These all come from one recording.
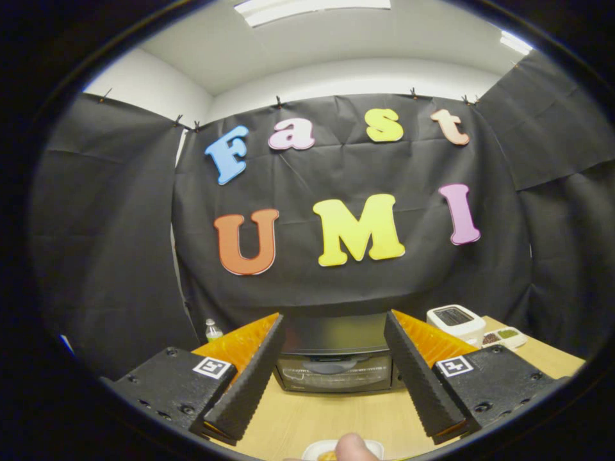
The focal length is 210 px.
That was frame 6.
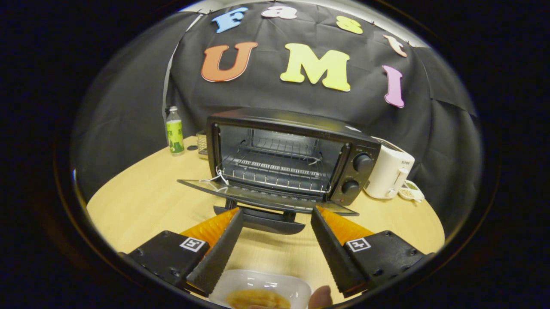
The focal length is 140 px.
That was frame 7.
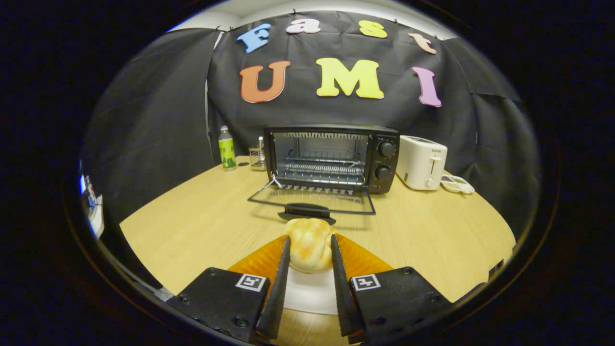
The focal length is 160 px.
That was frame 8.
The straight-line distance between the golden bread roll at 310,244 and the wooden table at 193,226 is 309 mm.
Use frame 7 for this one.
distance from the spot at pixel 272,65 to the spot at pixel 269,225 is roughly 716 mm
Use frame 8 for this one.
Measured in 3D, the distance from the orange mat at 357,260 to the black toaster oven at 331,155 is 521 mm.
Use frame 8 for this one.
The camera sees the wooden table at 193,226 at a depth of 266 mm.
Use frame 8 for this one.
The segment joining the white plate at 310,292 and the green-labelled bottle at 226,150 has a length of 605 mm.
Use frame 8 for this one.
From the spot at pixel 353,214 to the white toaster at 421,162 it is 282 mm.
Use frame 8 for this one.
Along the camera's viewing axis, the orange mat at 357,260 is 93 mm out.
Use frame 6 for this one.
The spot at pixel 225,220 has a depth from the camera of 916 mm.
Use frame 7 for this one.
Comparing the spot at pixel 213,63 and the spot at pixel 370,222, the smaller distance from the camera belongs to the spot at pixel 370,222.
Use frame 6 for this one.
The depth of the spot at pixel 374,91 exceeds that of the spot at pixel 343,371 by 696 mm.
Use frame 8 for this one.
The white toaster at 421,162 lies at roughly 371 mm from the camera.
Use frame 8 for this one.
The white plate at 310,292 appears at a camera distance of 151 mm.
